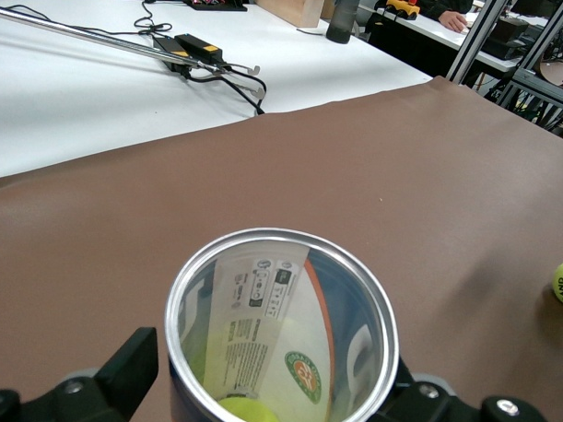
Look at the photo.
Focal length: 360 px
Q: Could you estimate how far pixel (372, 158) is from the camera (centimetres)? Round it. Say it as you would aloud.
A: sixty-two centimetres
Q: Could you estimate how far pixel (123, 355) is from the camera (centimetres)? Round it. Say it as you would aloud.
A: twelve centimetres
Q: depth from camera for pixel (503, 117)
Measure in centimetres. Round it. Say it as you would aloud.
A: ninety-three centimetres
